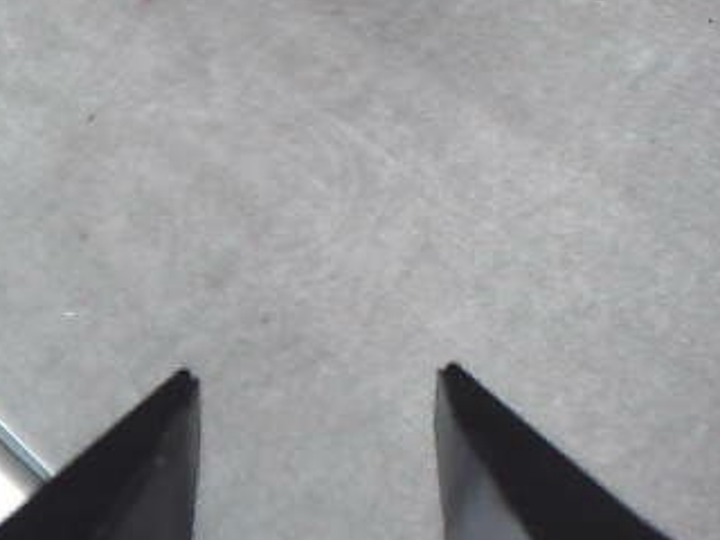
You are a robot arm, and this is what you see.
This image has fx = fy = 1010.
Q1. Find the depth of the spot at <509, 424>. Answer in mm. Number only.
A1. 107

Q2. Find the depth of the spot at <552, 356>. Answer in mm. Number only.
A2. 300

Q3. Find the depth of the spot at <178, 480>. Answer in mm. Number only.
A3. 109

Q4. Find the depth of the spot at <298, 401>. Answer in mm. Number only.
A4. 315

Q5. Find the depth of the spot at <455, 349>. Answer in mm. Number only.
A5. 307

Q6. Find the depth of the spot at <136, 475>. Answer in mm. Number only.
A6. 96

